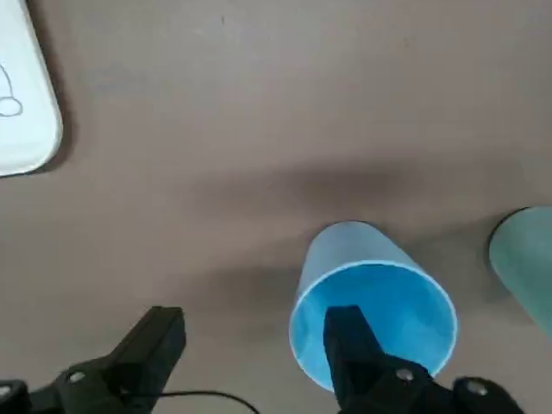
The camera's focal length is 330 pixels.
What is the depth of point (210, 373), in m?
0.27
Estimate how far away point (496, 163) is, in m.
0.21
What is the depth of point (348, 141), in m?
0.21
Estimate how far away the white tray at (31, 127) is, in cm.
19.9
